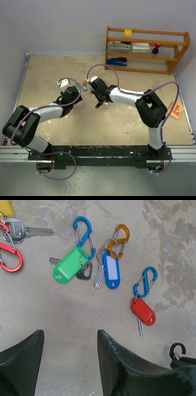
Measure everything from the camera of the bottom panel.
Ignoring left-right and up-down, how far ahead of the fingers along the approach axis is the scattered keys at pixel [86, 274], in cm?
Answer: It's 8.3 cm.
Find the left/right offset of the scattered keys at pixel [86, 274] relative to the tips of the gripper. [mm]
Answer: About 17 mm right, I think.
